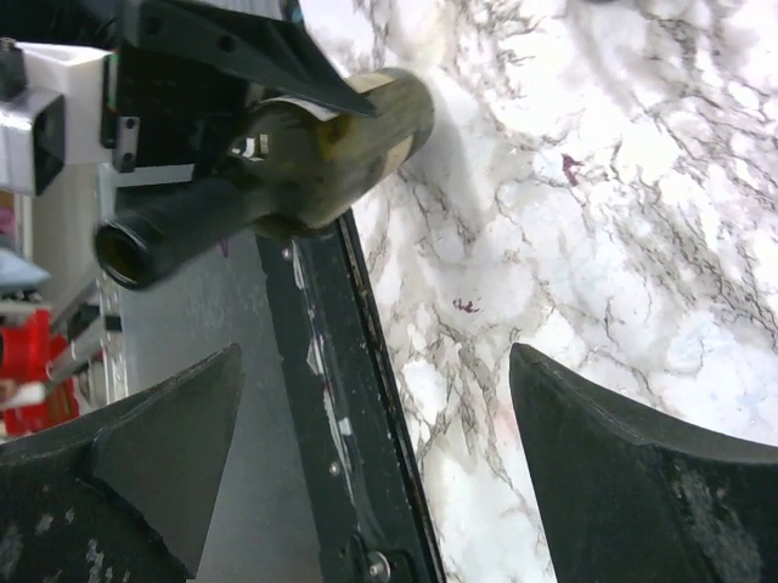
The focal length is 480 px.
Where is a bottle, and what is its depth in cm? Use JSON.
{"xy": [304, 163], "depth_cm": 23.6}
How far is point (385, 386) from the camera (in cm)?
44.3
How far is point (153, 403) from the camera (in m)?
0.10
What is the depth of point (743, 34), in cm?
29.5
